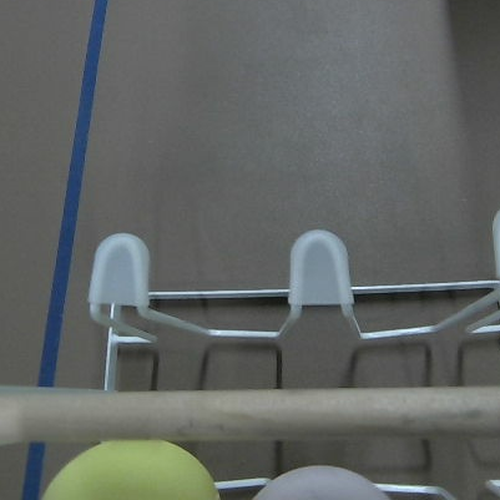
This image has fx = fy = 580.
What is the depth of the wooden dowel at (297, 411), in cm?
16.0
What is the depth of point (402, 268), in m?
0.346
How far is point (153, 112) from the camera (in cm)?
39.7
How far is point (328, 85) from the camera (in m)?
0.393
